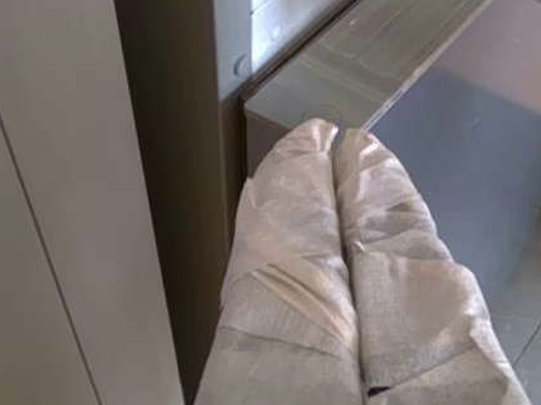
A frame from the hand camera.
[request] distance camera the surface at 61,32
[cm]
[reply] 29.6 cm from the camera.
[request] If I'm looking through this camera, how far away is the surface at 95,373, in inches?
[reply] I'd say 17.5 in.
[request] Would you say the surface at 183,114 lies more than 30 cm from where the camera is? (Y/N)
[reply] Y
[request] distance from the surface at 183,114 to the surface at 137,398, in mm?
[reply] Looks like 205 mm.
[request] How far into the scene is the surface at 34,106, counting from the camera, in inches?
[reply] 11.9 in, roughly.
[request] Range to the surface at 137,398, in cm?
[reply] 51.0 cm, roughly.
